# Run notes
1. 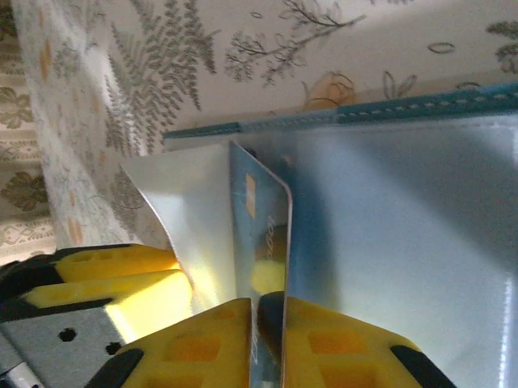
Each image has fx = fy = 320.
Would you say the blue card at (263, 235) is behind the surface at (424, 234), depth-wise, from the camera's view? Yep.
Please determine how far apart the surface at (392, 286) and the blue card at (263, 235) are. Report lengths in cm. 3.9
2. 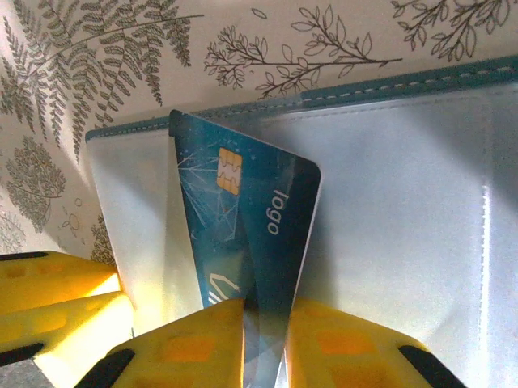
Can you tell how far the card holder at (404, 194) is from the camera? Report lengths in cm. 7.5
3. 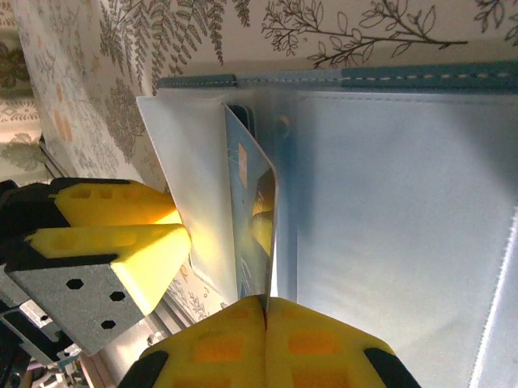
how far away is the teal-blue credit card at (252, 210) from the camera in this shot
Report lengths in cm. 10.9
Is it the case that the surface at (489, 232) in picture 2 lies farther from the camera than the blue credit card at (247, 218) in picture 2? Nope.
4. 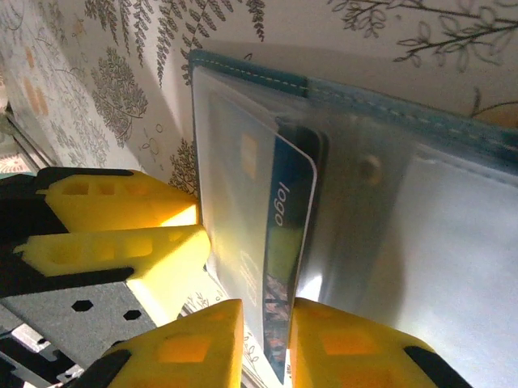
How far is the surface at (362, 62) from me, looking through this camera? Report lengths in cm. 7.6
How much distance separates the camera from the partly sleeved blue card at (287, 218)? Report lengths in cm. 8.6
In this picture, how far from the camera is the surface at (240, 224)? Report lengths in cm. 10.9
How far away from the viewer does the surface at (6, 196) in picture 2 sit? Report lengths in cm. 21.0
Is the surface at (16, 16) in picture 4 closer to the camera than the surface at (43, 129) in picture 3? Yep.
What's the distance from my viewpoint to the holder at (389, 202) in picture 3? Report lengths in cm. 7.9
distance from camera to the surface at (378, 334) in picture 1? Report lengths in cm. 6.8
